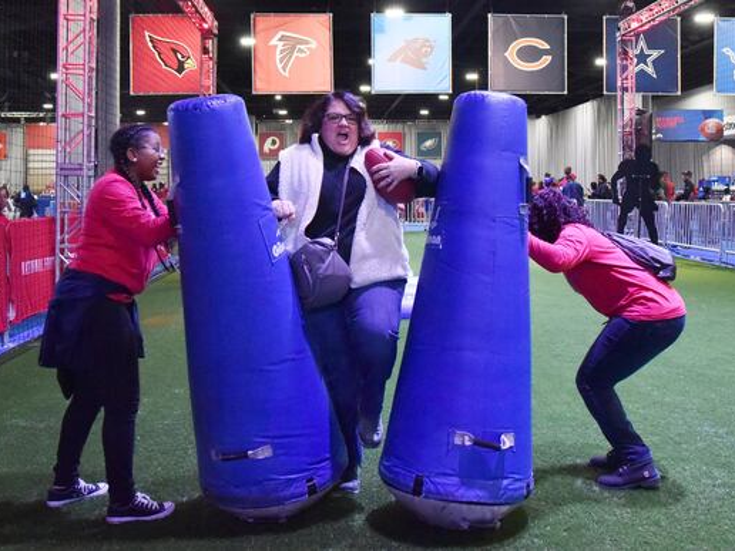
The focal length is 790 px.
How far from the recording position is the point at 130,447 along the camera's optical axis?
320 centimetres

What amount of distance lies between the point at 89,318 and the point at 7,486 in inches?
45.7

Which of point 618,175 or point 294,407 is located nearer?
point 294,407

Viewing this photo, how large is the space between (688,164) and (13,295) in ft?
106

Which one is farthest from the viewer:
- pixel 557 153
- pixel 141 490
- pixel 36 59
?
pixel 557 153

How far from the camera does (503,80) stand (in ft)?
50.1

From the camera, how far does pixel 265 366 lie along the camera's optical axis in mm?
2961

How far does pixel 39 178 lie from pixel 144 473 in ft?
110

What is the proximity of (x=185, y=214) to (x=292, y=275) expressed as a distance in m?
0.47

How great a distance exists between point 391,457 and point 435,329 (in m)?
0.53

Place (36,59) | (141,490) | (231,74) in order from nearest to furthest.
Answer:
(141,490) → (36,59) → (231,74)

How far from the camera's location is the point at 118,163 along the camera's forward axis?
320cm

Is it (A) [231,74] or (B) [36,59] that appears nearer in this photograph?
(B) [36,59]

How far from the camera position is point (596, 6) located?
71.2 ft

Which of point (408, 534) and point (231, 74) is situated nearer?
point (408, 534)

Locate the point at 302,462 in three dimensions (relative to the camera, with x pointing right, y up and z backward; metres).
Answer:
(-0.25, -0.71, -3.02)

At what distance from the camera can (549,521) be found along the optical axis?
3.23 m

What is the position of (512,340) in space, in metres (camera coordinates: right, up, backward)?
(0.55, -0.25, -3.01)

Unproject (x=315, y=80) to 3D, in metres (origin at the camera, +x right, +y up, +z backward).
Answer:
(-0.98, 3.66, -14.83)

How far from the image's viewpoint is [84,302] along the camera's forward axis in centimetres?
312

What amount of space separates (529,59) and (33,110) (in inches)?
1190

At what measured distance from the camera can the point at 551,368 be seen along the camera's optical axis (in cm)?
629

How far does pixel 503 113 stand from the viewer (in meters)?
2.99
